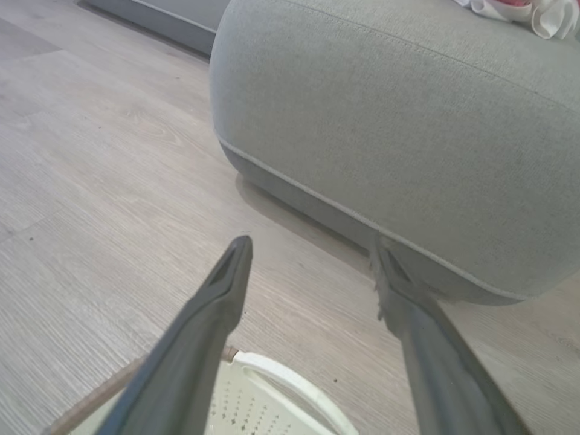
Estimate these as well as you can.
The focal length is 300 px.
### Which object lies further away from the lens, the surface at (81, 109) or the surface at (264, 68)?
surface at (81, 109)

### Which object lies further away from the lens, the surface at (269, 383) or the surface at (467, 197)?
surface at (467, 197)

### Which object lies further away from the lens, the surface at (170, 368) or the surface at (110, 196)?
surface at (110, 196)

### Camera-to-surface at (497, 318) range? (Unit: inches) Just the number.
19.3

